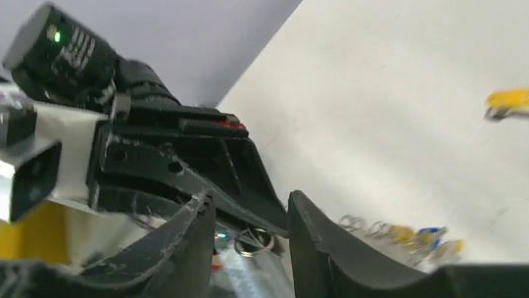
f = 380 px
1. Relative to the gripper, is the yellow key at <520, 96> on the left? (yes/no)
no
2. How far should I advance the hand so its fingertips are level with the yellow key at <520, 96>? A rough figure will do.
235mm
